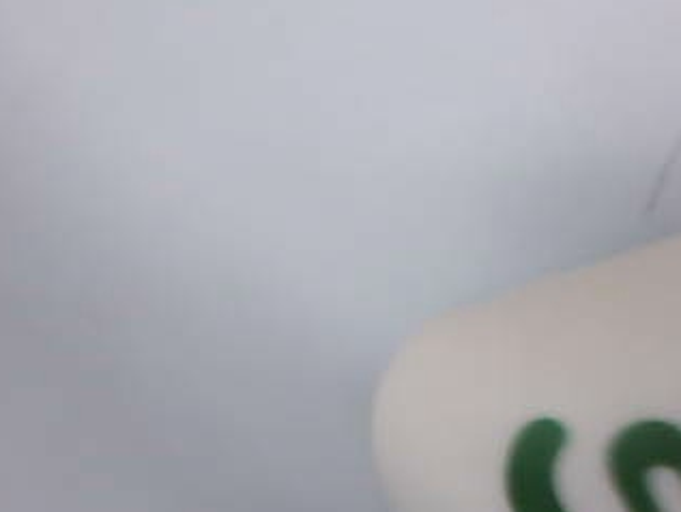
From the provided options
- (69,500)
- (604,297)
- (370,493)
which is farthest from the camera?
(69,500)

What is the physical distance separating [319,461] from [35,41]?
12.8 centimetres

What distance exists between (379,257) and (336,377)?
0.095ft

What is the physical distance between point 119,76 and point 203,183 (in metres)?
0.036

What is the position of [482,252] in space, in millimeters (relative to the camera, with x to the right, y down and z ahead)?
(29, -1, 203)

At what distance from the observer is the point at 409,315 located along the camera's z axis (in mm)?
210

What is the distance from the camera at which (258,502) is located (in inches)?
8.87

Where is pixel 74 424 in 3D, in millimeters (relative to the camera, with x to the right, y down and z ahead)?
(-67, 43, 246)

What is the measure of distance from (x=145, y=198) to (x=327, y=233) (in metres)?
0.050

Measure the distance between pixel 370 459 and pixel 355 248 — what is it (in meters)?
0.046

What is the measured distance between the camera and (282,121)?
0.726 feet

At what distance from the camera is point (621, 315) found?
14.3cm

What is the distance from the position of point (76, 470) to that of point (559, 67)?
0.498ft

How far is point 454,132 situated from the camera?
0.671 feet

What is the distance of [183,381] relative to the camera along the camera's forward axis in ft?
0.764

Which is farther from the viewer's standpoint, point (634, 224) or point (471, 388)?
point (634, 224)

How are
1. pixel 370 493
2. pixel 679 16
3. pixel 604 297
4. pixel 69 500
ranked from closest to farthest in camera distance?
pixel 604 297, pixel 679 16, pixel 370 493, pixel 69 500

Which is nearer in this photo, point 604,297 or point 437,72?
point 604,297

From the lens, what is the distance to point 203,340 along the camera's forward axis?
0.231 m

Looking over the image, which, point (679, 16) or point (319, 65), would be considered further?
point (319, 65)

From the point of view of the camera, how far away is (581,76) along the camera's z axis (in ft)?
0.636

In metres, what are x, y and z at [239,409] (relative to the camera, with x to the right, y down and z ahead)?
(-0.024, 0.036, 0.227)

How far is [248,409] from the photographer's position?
226 mm
